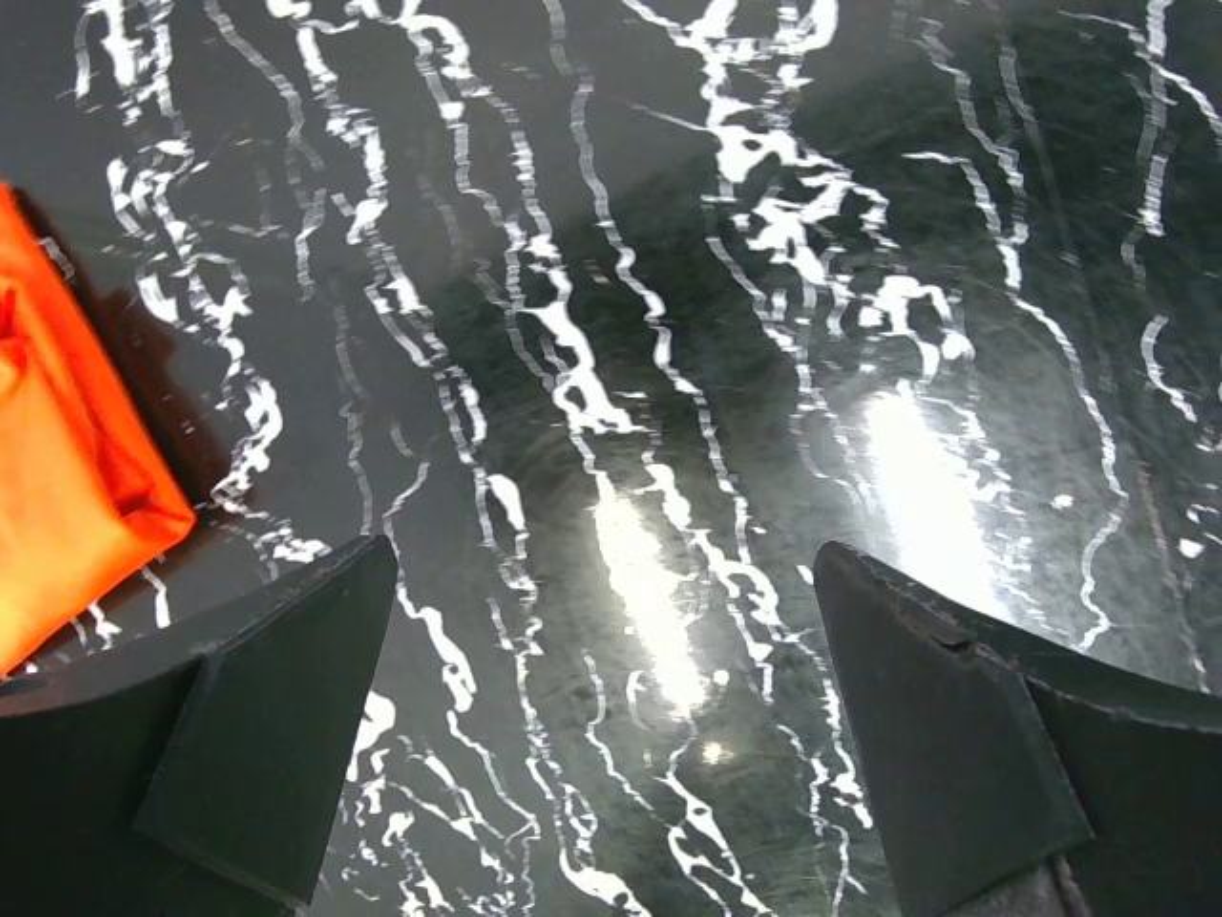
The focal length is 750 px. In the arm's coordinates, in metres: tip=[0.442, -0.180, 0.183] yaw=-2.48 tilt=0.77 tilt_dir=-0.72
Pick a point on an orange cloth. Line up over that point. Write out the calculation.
Orange cloth: pixel (90, 501)
Where the gripper would land: (679, 468)
Error right in the picture ~ -0.253 m
Error up in the picture ~ -0.019 m
Picture right, in the arm's axes = (cos(yaw), sin(yaw)) = (cos(-2.48), sin(-2.48)) = (-0.789, -0.614)
Picture up, in the arm's axes = (-sin(yaw), cos(yaw)) = (0.614, -0.789)
Move = error right * picture right + error up * picture up = -0.253 * (-0.789, -0.614) + (-0.019) * (0.614, -0.789) = (0.188, 0.170) m
Goal = tip + move = (0.442, -0.180) + (0.188, 0.170) = (0.630, -0.010) m
Length of the move = sqrt(0.188**2 + 0.170**2) = 0.253 m
Lined up before the move (within 0.02 m)? 0.253 >= 0.02, so no
